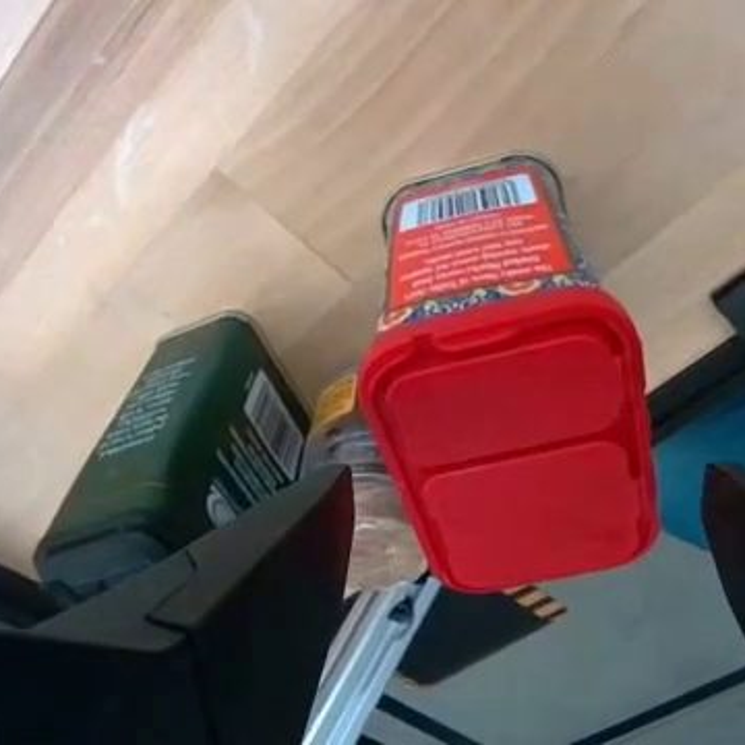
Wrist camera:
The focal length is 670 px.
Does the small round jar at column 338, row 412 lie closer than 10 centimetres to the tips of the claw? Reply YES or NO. YES
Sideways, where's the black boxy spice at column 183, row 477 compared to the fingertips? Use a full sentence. Measured left/right from the fingertips, the black boxy spice at column 183, row 477 sits 6.9 centimetres to the left.
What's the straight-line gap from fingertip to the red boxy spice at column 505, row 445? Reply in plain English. Straight-line range from the fingertips to the red boxy spice at column 505, row 445: 1.2 centimetres.
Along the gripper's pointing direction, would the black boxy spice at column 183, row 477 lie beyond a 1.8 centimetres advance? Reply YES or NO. YES
